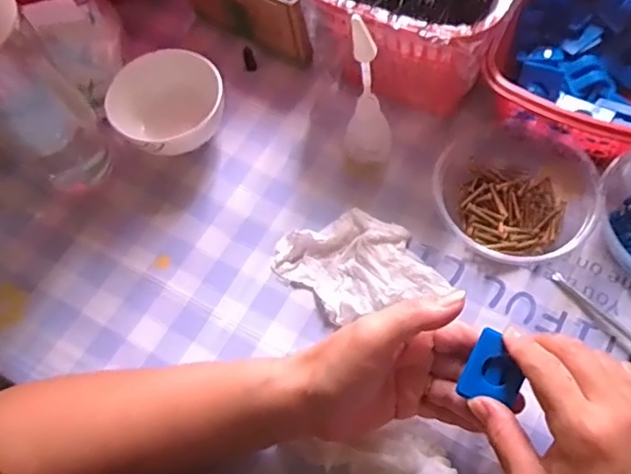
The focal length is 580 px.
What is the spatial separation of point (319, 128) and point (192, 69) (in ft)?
0.37

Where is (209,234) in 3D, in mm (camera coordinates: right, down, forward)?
(-81, -1, 462)

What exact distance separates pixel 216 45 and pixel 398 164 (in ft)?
0.72

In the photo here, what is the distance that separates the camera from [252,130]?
1.634ft

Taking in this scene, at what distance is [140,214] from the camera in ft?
1.56

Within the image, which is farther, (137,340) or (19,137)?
(19,137)

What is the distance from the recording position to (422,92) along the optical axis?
1.473 feet

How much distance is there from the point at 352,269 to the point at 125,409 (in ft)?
0.59

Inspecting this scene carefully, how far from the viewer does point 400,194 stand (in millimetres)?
460

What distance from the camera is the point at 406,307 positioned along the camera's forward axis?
0.31 m

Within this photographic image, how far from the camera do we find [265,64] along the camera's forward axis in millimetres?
531

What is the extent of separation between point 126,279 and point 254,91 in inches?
7.63

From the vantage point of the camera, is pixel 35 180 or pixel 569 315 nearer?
pixel 569 315

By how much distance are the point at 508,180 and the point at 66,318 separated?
347 mm

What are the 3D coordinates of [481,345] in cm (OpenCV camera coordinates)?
(10.0, 6.6, 33.8)

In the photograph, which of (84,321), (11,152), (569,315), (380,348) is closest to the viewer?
(380,348)

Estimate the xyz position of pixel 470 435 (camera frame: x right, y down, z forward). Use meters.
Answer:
(0.103, 0.132, 0.372)

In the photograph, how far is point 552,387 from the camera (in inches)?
11.23

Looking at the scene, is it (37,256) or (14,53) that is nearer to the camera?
(14,53)

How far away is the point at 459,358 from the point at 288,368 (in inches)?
4.12

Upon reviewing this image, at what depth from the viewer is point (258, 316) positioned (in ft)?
1.41

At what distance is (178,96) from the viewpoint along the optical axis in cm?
48.5

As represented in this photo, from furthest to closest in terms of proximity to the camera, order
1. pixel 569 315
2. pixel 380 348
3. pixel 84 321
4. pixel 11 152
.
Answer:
pixel 11 152 → pixel 84 321 → pixel 569 315 → pixel 380 348
